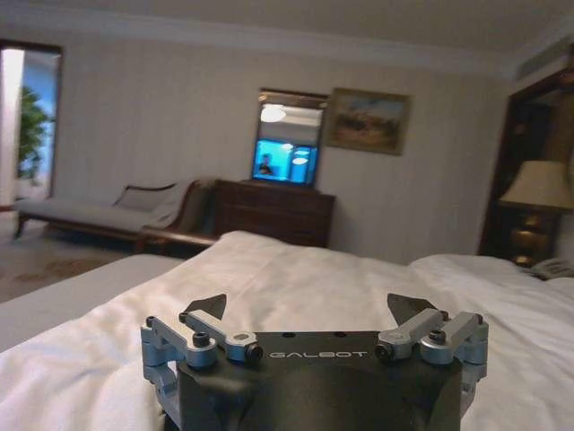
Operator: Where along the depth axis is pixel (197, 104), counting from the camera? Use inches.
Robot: Close to 146.6 in.
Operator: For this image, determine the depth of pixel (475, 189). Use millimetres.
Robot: Estimated at 3529 mm.
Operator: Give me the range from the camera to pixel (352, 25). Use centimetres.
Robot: I'd say 322.5 cm.
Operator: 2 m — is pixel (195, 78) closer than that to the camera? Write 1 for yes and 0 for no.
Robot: 0
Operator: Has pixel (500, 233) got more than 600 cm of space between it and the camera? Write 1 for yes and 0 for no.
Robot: 0
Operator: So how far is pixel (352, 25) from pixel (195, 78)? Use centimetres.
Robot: I'd say 165.0 cm.
